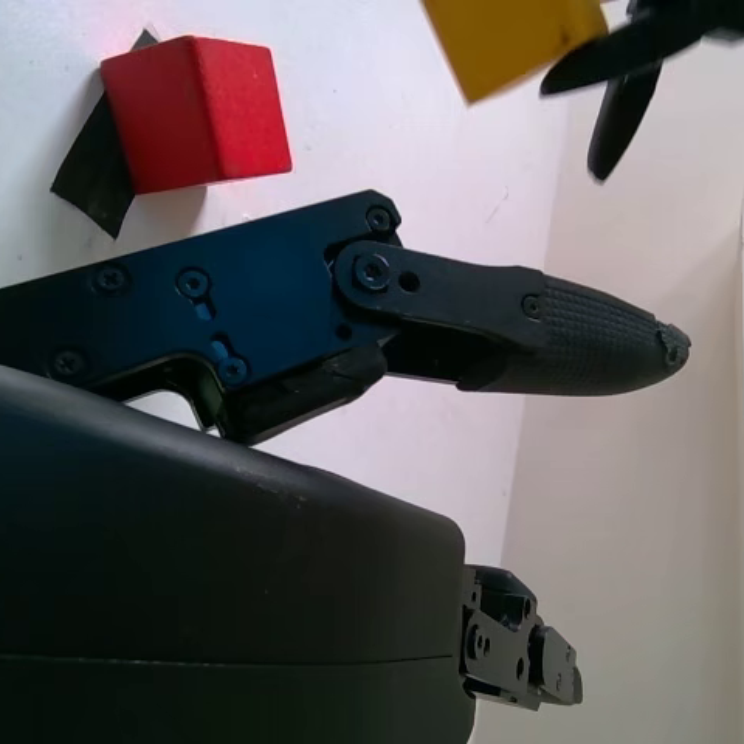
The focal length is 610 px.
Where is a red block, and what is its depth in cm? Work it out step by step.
Pixel: (196, 101)
Opposite edges: (116, 126), (277, 96)
Size in the image = sqrt((277 - 116)^2 + (126 - 96)^2) = 164 px
True size: about 6.1 cm
Depth = focal length * true size / size in the image = 610 * 6.1 / 164 = 22.7 cm
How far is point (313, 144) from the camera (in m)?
0.332
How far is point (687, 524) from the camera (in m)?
0.495
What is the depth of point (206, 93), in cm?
20.4
